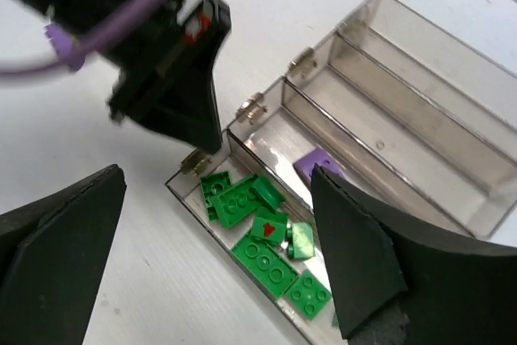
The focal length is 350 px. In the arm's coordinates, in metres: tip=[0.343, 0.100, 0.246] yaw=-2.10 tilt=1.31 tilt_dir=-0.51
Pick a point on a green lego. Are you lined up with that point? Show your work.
Green lego: at (308, 295)
Where the gripper would land, going straight down: (241, 242)
Offset right in the image ≈ 0.061 m
Offset up in the image ≈ -0.048 m
Image right, in the arm's axes = (cos(yaw), sin(yaw)) = (cos(-2.10), sin(-2.10)) = (-0.505, -0.863)
Image up, in the arm's axes = (-sin(yaw), cos(yaw)) = (0.863, -0.505)
Move = offset right · image right + offset up · image up = 0.061 · (-0.505, -0.863) + (-0.048) · (0.863, -0.505) = (-0.072, -0.028) m
Goal = tip + move = (0.343, 0.100) + (-0.072, -0.028) = (0.271, 0.072) m
Distance to move = √((-0.072)² + (-0.028)²) = 0.077 m
Lined up (within 0.02 m)? 0.077 ≥ 0.02, so no
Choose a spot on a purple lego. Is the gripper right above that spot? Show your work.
Purple lego: at (304, 166)
Where the gripper would land, going straight down: (241, 242)
Offset right in the image ≈ 0.066 m
Offset up in the image ≈ 0.076 m
Image right, in the arm's axes = (cos(yaw), sin(yaw)) = (cos(-2.10), sin(-2.10)) = (-0.505, -0.863)
Image up, in the arm's axes = (-sin(yaw), cos(yaw)) = (0.863, -0.505)
Move = offset right · image right + offset up · image up = 0.066 · (-0.505, -0.863) + 0.076 · (0.863, -0.505) = (0.032, -0.095) m
Goal = tip + move = (0.343, 0.100) + (0.032, -0.095) = (0.375, 0.005) m
Distance to move = √(0.032² + (-0.095)²) = 0.100 m
Lined up (within 0.02 m)? 0.100 ≥ 0.02, so no
